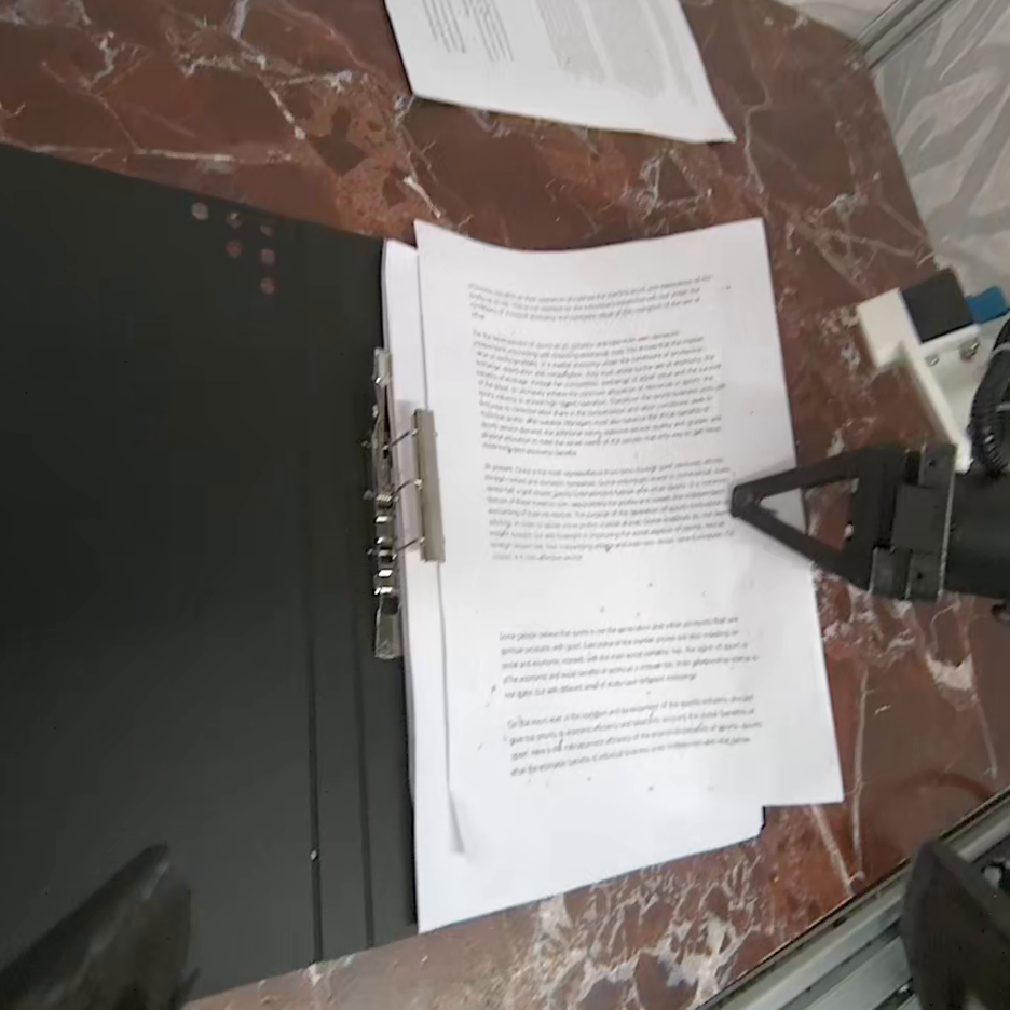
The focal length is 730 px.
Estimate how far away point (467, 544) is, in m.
0.357
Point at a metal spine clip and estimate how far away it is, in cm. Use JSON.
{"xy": [387, 491], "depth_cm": 33.9}
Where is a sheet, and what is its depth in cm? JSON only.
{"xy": [631, 635], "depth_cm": 39.6}
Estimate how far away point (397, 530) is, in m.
0.336
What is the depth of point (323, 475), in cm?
33.0
